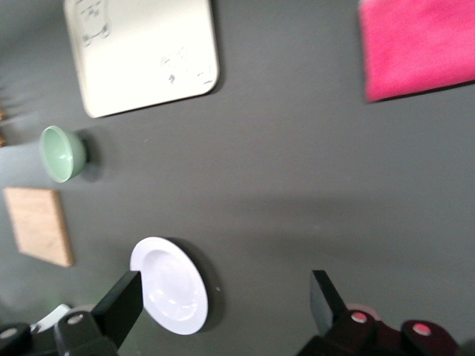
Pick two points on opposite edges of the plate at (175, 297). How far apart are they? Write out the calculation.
Real size: about 21.5 cm
Edge pixels: (153, 237), (187, 334)
Apparent size = sqrt((187 - 153)^2 + (334 - 237)^2) = 103 px
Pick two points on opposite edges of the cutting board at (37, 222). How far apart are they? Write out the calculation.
Real size: about 24.5 cm
Edge pixels: (30, 188), (46, 260)
Apparent size = sqrt((46 - 30)^2 + (260 - 188)^2) = 74 px
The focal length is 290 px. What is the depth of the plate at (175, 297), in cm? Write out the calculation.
Depth = focal length * real size / apparent size = 290 * 21.5 / 103 = 60.5 cm
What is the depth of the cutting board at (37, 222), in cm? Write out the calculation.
Depth = focal length * real size / apparent size = 290 * 24.5 / 74 = 96.0 cm
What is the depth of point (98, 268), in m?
0.80
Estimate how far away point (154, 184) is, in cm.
60.7
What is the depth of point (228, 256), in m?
0.54
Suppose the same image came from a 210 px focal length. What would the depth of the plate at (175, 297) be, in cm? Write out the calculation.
Depth = focal length * real size / apparent size = 210 * 21.5 / 103 = 43.8 cm
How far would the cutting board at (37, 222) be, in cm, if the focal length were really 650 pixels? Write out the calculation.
Depth = focal length * real size / apparent size = 650 * 24.5 / 74 = 215.2 cm
